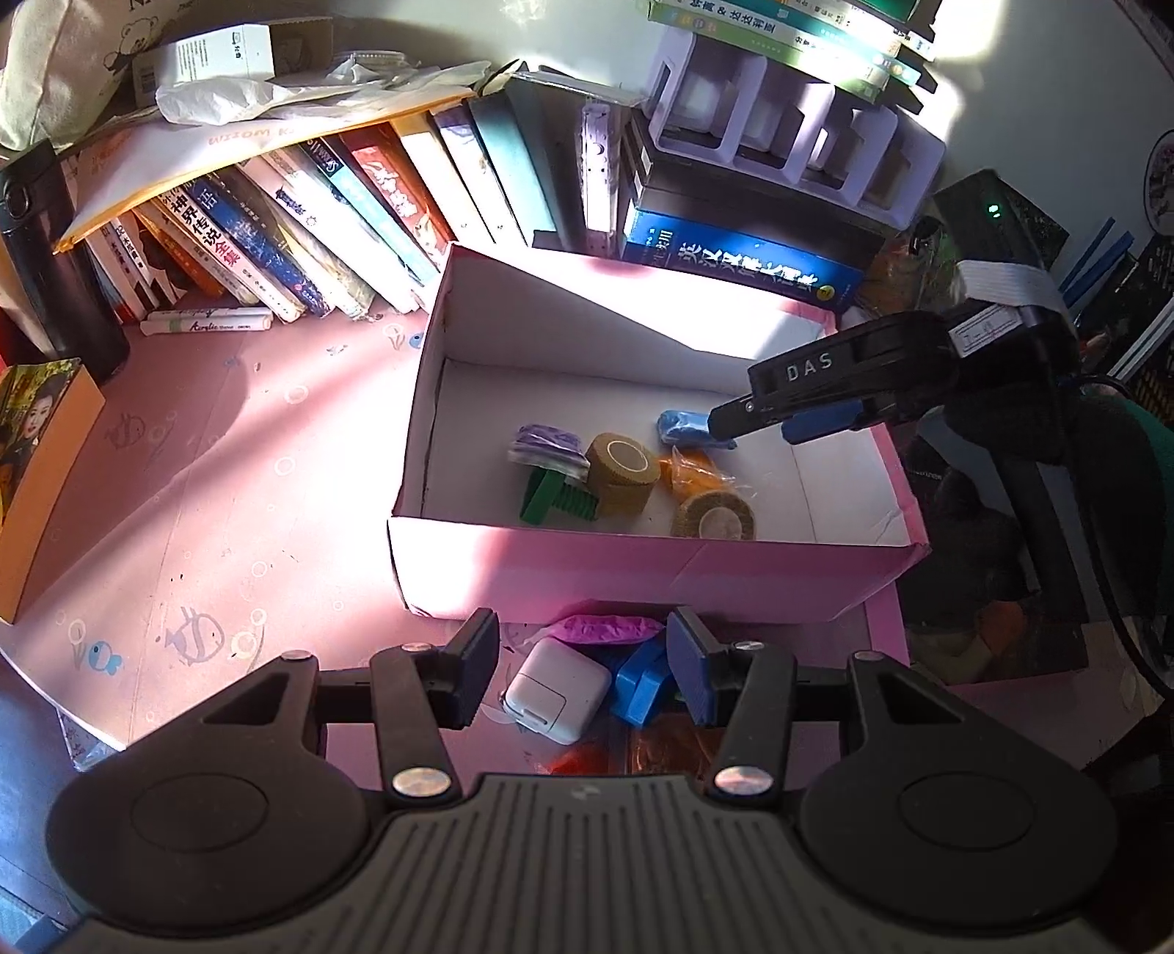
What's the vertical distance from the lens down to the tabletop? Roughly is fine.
It's 30 centimetres up.

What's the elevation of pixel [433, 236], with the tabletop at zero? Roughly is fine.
It's 8 centimetres up.

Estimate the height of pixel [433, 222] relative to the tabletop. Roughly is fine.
It's 9 centimetres up.

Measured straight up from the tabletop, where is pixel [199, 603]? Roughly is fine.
It's 0 centimetres up.

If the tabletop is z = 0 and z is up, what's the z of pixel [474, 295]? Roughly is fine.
Its height is 7 centimetres.

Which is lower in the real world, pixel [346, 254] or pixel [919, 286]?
Pixel [346, 254] is lower.

